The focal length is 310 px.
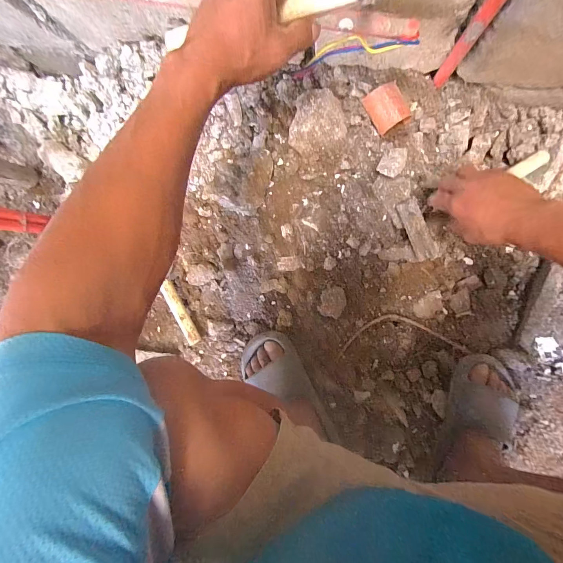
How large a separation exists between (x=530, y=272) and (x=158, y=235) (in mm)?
665

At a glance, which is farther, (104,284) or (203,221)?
(203,221)

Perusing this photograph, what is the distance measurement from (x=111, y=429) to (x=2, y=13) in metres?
0.734

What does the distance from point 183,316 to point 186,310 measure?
0.022 metres

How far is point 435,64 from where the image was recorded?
0.494 meters

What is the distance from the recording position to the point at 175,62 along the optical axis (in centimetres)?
27.7

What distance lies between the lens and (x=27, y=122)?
74.7 cm

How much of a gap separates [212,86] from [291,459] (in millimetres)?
346

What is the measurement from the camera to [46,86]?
0.695m

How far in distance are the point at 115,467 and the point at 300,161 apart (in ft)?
1.762

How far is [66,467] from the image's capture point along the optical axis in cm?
15.2

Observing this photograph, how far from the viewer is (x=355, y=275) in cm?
61.2

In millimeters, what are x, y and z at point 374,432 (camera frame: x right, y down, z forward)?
(188, 305, 634)

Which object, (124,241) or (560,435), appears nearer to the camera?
(124,241)

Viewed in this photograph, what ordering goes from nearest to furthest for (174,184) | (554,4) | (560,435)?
(174,184) < (554,4) < (560,435)

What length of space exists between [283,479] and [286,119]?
0.556 metres

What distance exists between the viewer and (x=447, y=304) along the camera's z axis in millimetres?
629

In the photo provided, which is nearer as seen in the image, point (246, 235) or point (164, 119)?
point (164, 119)

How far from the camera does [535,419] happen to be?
1.952ft

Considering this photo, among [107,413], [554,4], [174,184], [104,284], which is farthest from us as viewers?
[554,4]

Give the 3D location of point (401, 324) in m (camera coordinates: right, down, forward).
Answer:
(0.246, 0.088, 0.643)

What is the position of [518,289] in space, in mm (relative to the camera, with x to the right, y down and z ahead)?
(455, 16, 600)

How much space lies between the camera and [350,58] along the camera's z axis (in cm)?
52.4
